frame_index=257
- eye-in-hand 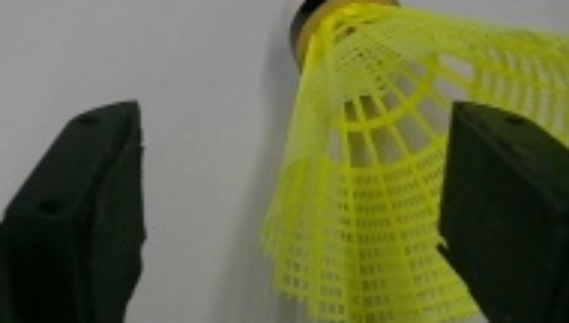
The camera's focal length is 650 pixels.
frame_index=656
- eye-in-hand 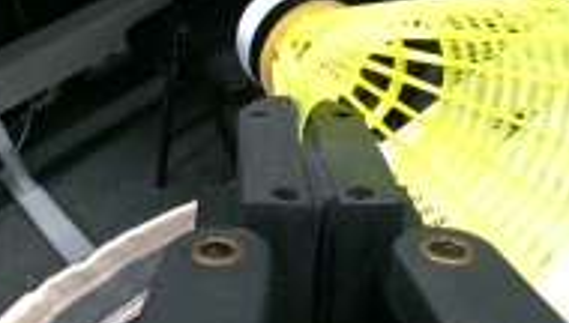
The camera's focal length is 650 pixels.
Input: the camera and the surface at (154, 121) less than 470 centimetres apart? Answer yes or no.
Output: yes
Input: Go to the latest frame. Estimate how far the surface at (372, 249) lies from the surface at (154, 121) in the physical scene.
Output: 188.8 centimetres
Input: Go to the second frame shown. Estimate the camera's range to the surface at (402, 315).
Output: 7.5 centimetres
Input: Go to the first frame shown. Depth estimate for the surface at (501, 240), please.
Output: 8.7 centimetres
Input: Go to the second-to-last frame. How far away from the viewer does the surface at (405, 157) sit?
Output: 14.5 centimetres
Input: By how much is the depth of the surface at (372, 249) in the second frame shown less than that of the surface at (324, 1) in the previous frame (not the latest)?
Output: 5.5 centimetres
